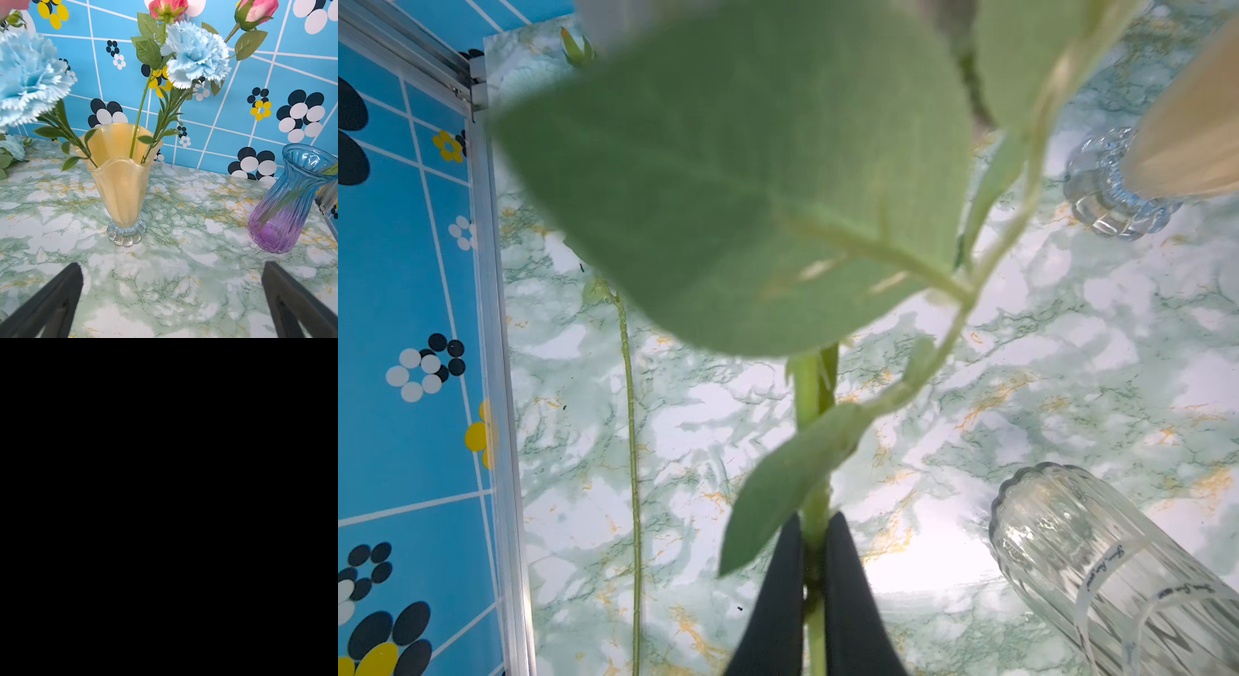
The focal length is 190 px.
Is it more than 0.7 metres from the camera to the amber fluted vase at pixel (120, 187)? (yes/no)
No
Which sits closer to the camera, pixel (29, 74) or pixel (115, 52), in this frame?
Pixel (29, 74)
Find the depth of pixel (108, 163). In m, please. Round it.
0.27 metres
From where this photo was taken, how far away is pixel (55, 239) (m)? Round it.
0.42 metres
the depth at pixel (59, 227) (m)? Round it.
0.44 metres
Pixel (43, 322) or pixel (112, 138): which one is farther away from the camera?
Pixel (112, 138)
